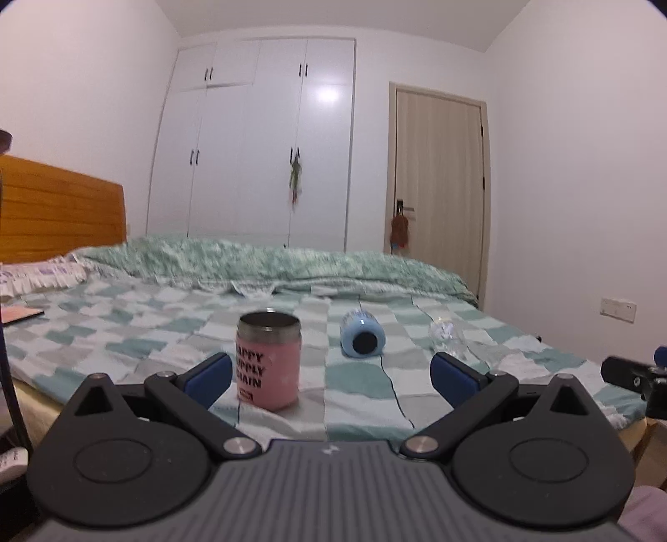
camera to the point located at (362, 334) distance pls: 0.55 meters
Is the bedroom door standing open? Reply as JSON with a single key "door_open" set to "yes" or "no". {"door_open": "no"}
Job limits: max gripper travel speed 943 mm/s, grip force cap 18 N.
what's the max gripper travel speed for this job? 943 mm/s
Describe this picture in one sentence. A gripper's two black jaws face a bed with checked bedding and a few small items on it, in a white-walled bedroom with built-in cupboards and a closed door.
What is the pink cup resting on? the checked bedding on the bed
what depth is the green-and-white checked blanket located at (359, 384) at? 0.44 meters
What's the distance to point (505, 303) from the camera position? 2.19 meters
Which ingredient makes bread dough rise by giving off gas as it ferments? yeast
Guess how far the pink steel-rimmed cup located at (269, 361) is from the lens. 0.34 meters
